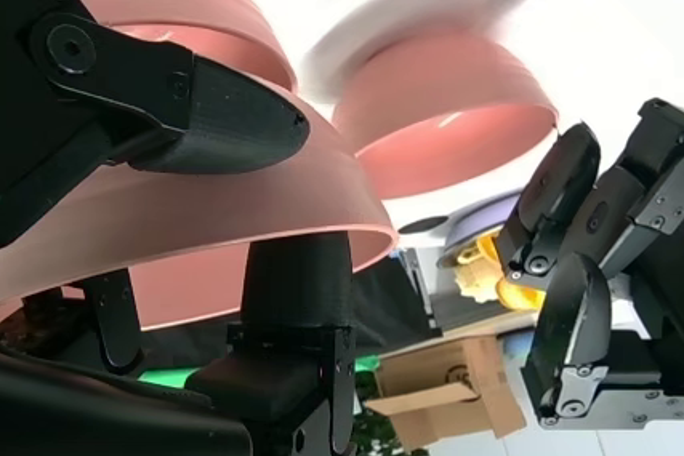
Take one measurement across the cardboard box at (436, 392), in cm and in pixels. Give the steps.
Actual size ≈ 47.5 cm
Endpoints: (367, 402), (507, 383)
Size in pixels = √((507 - 367)² + (402 - 383)²) = 141 px
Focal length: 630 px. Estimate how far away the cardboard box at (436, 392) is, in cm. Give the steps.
Depth = focal length · actual size / size in pixels = 630 · 47.5 / 141 = 212.2 cm
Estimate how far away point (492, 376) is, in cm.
211.9
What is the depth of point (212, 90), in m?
0.096
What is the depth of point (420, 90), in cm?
28.7
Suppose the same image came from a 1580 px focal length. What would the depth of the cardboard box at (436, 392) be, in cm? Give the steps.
Depth = focal length · actual size / size in pixels = 1580 · 47.5 / 141 = 532.3 cm
